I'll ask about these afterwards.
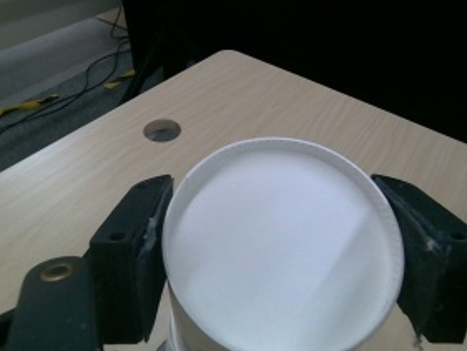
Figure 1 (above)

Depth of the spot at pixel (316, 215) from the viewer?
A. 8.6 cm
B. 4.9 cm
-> A.
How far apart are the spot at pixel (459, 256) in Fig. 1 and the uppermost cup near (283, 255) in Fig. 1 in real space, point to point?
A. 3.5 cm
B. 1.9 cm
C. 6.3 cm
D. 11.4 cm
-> A.
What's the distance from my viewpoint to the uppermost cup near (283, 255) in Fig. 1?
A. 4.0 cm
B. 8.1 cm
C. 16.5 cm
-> B.
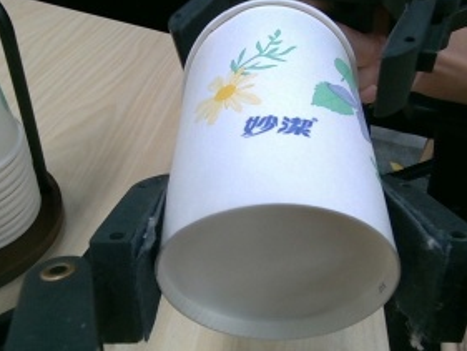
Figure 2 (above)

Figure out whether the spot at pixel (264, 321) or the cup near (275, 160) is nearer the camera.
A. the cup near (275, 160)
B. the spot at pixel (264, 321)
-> A.
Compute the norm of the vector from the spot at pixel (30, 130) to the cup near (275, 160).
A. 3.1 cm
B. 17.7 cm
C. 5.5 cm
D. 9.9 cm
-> B.
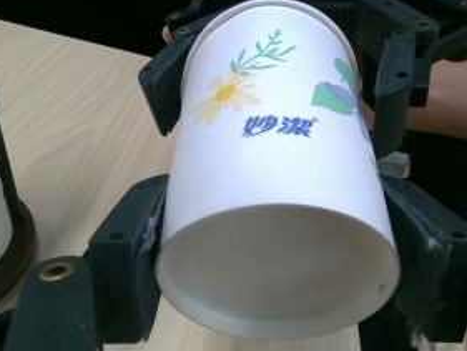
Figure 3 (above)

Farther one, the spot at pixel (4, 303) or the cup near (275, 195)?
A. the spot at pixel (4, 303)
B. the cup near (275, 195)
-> A.
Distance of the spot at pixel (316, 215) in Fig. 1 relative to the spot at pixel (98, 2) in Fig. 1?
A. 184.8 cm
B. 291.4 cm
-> A.
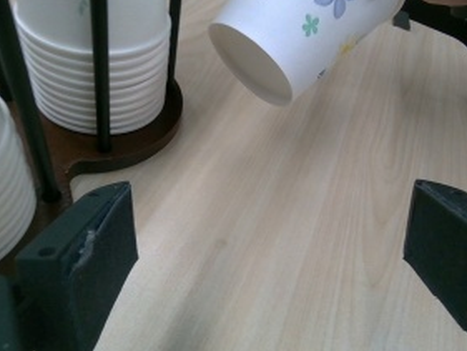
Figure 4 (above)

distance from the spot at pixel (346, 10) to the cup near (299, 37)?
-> 2.5 cm
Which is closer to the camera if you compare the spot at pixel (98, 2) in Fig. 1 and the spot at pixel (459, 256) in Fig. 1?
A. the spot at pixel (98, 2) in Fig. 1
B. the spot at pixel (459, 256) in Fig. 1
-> B.
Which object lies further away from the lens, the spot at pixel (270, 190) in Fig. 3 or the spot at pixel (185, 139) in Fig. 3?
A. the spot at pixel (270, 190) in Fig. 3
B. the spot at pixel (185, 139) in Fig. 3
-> B.
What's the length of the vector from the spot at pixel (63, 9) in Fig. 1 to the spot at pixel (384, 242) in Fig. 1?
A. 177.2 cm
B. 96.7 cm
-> A.
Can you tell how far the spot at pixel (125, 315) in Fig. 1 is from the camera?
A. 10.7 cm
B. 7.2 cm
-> B.
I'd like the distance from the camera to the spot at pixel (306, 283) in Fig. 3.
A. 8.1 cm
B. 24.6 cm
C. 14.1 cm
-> A.
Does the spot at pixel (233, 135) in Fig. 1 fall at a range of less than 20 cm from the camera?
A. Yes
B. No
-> B.
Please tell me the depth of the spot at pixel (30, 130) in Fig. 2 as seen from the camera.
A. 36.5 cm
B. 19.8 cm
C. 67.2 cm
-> B.
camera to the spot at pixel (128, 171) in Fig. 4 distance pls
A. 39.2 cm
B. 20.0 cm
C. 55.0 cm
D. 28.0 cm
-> B.
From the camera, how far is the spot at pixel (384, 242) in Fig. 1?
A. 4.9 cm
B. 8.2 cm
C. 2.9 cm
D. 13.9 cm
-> B.
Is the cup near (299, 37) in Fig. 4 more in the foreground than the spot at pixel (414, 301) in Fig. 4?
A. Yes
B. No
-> A.
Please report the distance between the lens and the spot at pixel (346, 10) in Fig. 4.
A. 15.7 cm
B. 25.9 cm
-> A.
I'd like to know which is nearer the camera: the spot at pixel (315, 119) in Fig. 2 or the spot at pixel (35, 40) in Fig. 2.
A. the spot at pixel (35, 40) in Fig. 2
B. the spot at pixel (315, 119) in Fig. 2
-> B.
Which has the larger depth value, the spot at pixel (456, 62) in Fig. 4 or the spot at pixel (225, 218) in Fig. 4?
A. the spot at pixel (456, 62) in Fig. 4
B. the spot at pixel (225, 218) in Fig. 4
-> A.
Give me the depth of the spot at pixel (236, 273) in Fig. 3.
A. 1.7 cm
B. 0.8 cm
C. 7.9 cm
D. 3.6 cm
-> C.
